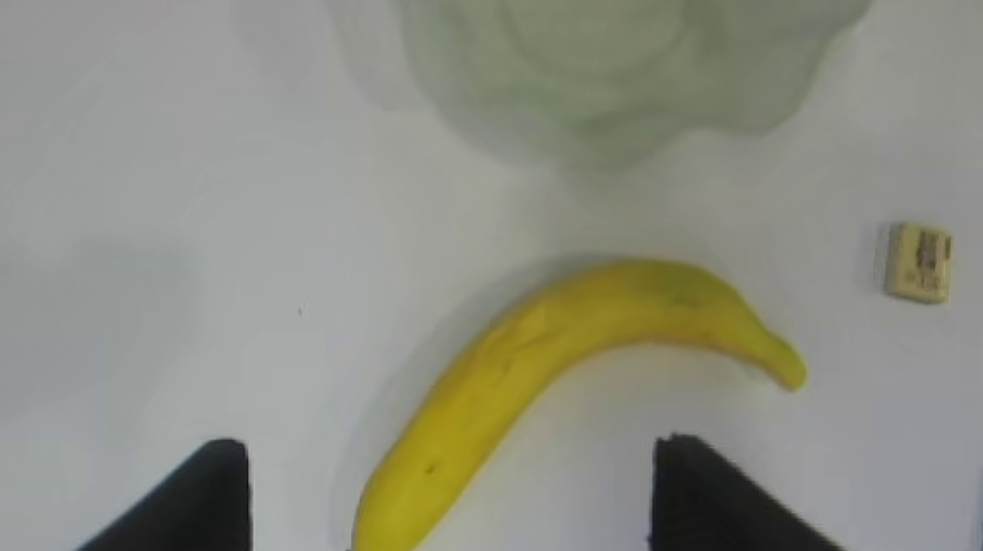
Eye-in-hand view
> Looking at the image, is the banana situated on the gripper's left or right?
right
> Find the distance between the yellow eraser and the camera.
36.7 cm
> How far ahead along the tool axis is the banana from the TCP?
20.9 cm
> gripper to the yellow eraser: go left or go right?
right
